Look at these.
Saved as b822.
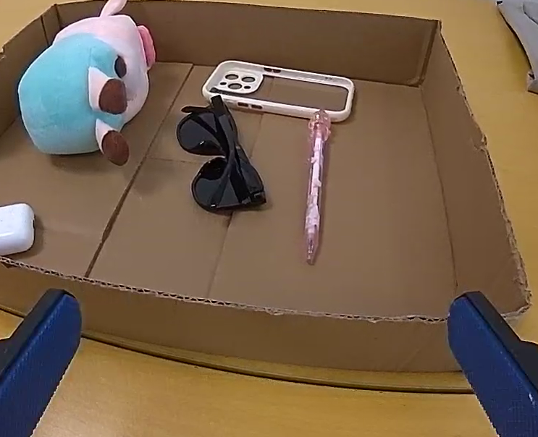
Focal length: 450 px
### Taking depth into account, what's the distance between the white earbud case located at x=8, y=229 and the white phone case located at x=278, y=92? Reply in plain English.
The segment joining the white earbud case located at x=8, y=229 and the white phone case located at x=278, y=92 has a length of 0.287m.

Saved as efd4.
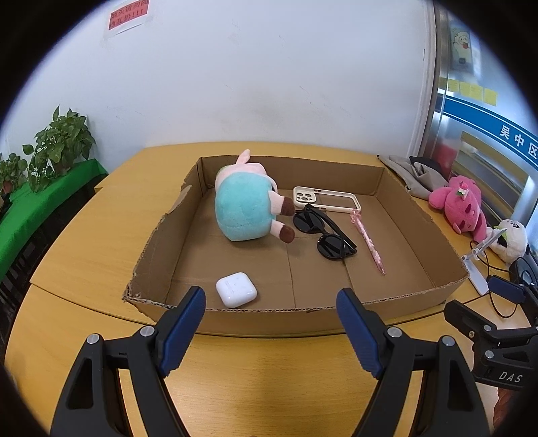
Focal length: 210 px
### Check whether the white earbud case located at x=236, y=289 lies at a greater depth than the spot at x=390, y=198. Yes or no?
No

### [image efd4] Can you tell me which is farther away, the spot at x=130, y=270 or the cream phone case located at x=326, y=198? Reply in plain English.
Between the spot at x=130, y=270 and the cream phone case located at x=326, y=198, the one lying at greater depth is the cream phone case located at x=326, y=198.

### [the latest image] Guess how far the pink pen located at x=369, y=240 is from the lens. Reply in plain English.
Relative to the camera, the pink pen located at x=369, y=240 sits at a depth of 0.327m.

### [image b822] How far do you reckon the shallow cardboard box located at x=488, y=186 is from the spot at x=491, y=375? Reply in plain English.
Straight-line distance, the shallow cardboard box located at x=488, y=186 to the spot at x=491, y=375: 0.196m.

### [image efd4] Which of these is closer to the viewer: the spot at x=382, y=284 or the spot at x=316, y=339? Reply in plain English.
Of the spot at x=382, y=284 and the spot at x=316, y=339, the shallower in depth is the spot at x=316, y=339.

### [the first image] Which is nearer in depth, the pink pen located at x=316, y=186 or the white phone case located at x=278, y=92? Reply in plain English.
Looking at the pink pen located at x=316, y=186 and the white phone case located at x=278, y=92, the camera sits closer to the pink pen.

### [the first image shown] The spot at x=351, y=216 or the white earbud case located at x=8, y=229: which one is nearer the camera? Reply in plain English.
Of the spot at x=351, y=216 and the white earbud case located at x=8, y=229, nearest the camera position is the white earbud case located at x=8, y=229.

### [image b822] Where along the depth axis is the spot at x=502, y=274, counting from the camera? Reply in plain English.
The z-distance from the camera to the spot at x=502, y=274 is 0.220m.

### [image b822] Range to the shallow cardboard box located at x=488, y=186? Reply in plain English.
The shallow cardboard box located at x=488, y=186 has a depth from the camera of 0.254m.

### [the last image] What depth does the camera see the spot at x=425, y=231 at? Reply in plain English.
Along the camera's viewing axis, the spot at x=425, y=231 is 0.297m out.

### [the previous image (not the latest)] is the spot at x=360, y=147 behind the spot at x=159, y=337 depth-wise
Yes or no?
Yes

